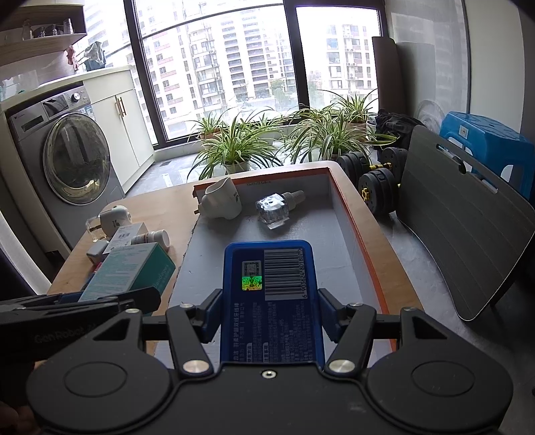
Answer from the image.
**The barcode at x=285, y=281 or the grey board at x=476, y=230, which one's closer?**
The barcode.

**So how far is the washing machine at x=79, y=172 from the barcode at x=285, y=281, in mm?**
Around 1320 millimetres.

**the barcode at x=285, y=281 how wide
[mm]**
Around 22 millimetres.

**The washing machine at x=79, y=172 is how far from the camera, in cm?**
Around 96.0 centimetres.

